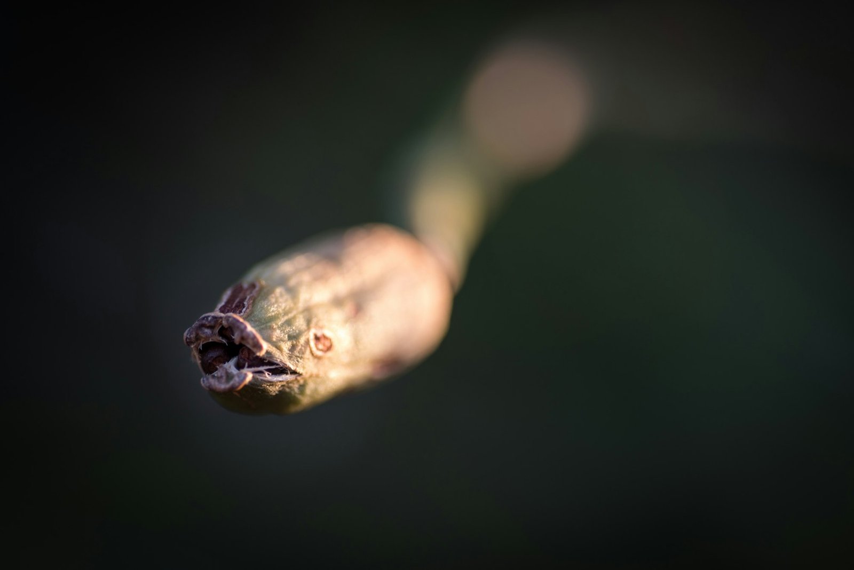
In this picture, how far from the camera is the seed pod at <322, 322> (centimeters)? ~5.8 centimeters.
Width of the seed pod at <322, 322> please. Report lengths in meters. ~0.011 meters.
